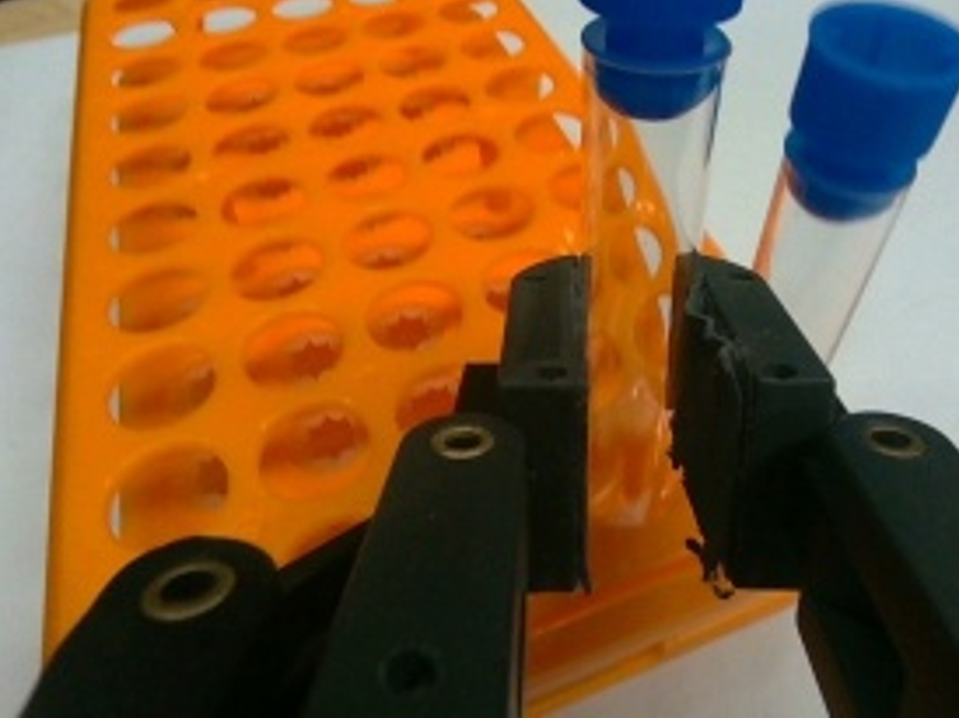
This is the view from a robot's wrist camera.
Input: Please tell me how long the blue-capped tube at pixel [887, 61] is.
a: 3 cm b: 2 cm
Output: a
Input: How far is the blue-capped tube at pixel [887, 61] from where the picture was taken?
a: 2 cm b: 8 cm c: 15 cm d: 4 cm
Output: b
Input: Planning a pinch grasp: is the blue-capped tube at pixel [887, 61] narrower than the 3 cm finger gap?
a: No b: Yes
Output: b
